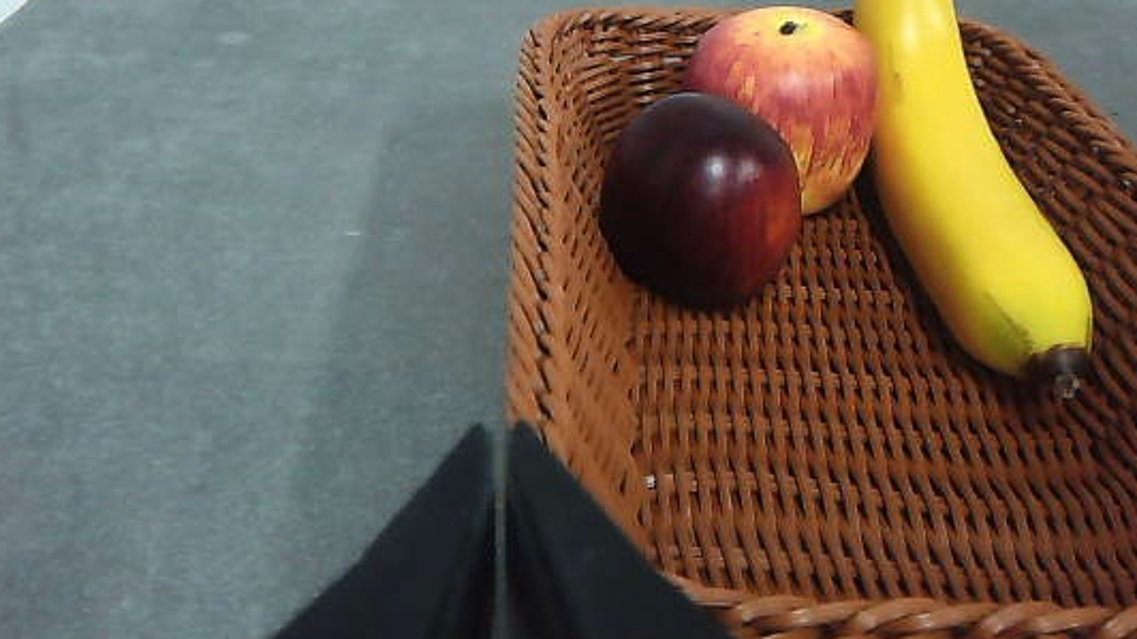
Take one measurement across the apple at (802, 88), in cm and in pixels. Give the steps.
Actual size ~ 6.9 cm
Edge pixels: (736, 15), (864, 158)
Apparent size = sqrt((864 - 736)**2 + (158 - 15)**2) = 192 px
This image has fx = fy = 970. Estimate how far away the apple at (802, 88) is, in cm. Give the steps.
Depth = focal length * actual size / apparent size = 970 * 6.9 / 192 = 34.9 cm
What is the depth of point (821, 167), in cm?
34.1
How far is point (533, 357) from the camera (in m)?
0.221
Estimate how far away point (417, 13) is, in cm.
56.9
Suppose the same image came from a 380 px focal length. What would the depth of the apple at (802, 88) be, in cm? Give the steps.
Depth = focal length * actual size / apparent size = 380 * 6.9 / 192 = 13.7 cm
